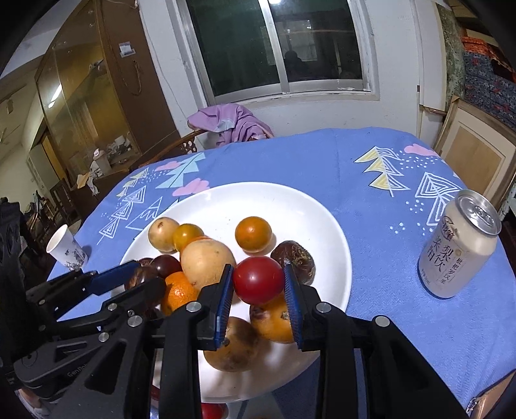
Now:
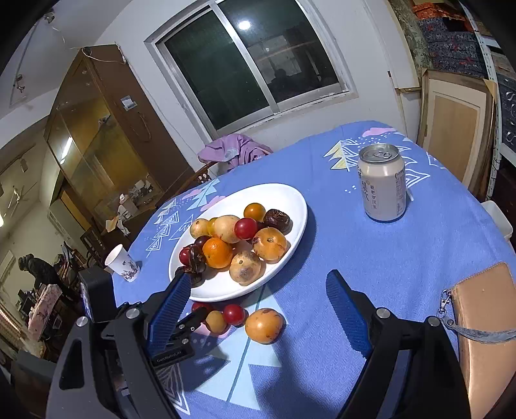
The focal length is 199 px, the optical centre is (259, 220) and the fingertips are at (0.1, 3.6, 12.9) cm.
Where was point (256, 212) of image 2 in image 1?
[258, 235]
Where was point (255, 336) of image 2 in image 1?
out of view
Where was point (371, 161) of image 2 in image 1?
[478, 227]
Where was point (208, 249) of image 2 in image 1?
[170, 297]
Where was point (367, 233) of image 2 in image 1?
[418, 309]
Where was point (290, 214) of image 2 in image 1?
[316, 258]
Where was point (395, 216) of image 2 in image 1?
[453, 294]
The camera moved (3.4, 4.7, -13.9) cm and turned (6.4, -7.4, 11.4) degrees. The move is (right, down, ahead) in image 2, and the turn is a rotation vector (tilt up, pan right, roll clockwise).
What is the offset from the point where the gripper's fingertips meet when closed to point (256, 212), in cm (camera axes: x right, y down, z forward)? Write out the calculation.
Match in image 1: (258, 235)
Lens distortion: small
Without the rotation = (258, 235) rotated by (-6.4, 7.4, -11.4) degrees = (289, 255)
Parallax in y = 255 - 212 = 43 px
Pixels from centre = 255 - 220 = 35 px
Depth = (focal length * move down - pixels from centre * move ahead) / parallax = (199 * 4.7 - 35 * (-13.9)) / 43 = (935.3 - (-486.5)) / 43 = 1421.8 / 43 = 33.1 cm
Right of the camera = (x - centre x) * depth / focal length = (256 - 259) * 33.1 / 199 = -0.5 cm
Down from the camera = (y - centre y) * depth / focal length = (212 - 220) * 33.1 / 199 = -1.3 cm
From the fingertips = (right, down, depth) - fingertips = (-0.5, -1.3, 33.1) - (0.1, 3.6, 12.9) = (-0.6, -4.9, 20.2) cm
If I closed now, would that point be between the fingertips? no
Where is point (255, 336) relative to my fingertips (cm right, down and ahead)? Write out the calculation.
Match in image 1: out of view, so can't triangulate
Depth by eye ~ 17.6 cm
Right of the camera ~ -0.4 cm
Down from the camera ~ 11.7 cm
From the fingertips = (right, down, depth) - fingertips = (-0.4, 11.7, 17.6) - (0.1, 3.6, 12.9) = (-0.5, 8.1, 4.7) cm
If I closed now, would that point be between the fingertips? no
